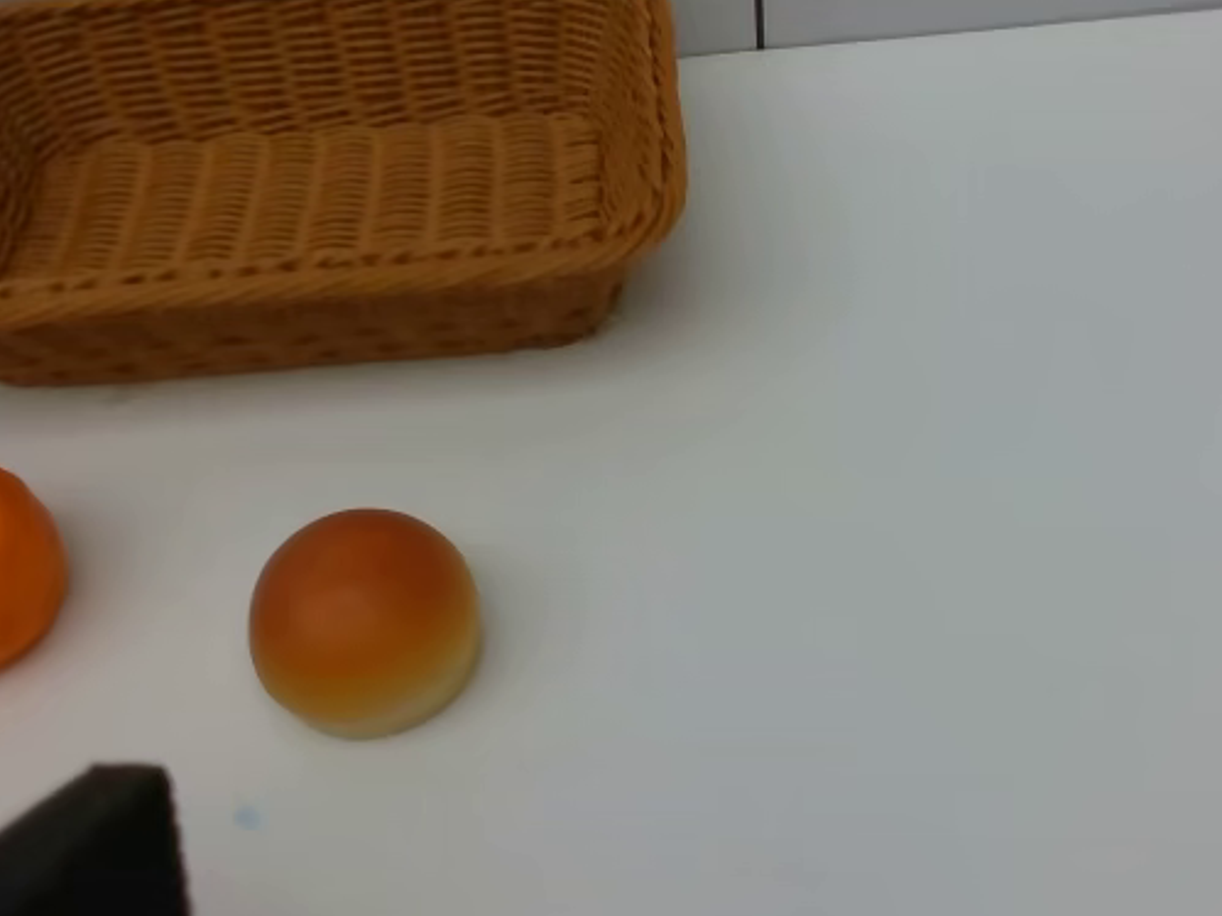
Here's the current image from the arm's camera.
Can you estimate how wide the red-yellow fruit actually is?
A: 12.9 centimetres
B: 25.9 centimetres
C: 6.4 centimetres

C

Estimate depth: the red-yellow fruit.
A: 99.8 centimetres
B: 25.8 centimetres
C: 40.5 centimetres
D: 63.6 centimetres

C

